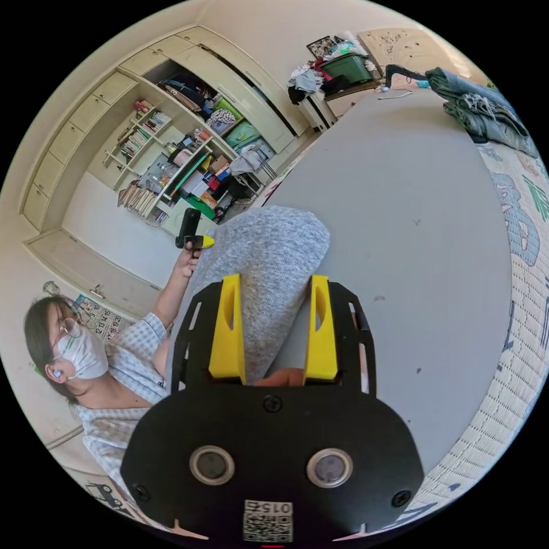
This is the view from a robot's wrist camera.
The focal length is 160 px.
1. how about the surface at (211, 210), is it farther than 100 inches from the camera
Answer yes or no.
No
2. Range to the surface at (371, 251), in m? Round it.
Estimated at 0.17 meters.
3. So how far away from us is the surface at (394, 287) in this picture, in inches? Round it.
It's about 5 inches away.
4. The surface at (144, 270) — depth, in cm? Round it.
Looks like 206 centimeters.
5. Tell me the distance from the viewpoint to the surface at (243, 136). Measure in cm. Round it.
Close to 162 centimeters.
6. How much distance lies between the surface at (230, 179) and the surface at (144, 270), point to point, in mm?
They're about 1881 millimeters apart.
